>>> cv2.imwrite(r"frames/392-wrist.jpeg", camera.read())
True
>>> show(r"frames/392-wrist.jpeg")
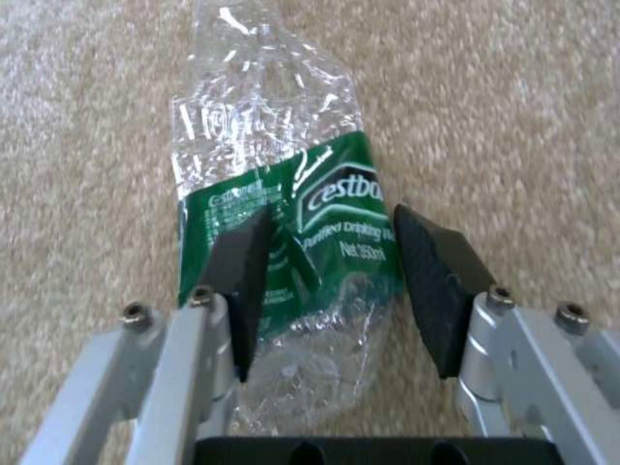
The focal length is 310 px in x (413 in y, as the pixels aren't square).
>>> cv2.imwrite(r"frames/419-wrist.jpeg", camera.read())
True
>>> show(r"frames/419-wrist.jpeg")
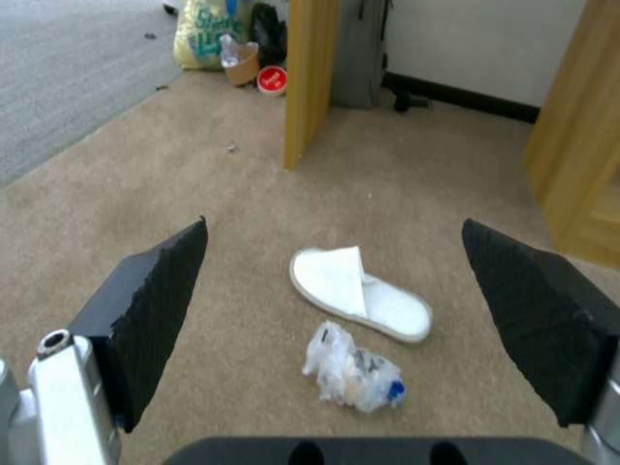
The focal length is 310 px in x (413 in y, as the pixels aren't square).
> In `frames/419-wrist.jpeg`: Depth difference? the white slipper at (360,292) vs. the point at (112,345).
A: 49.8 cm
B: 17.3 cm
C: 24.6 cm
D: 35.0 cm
A
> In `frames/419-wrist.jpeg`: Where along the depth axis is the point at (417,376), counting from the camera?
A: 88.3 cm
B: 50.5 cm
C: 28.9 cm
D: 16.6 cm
B
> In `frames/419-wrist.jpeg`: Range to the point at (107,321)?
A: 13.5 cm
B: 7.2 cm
B
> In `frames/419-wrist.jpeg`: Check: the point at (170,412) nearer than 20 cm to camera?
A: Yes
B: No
B
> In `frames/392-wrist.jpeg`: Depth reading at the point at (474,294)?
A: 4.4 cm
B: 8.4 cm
B
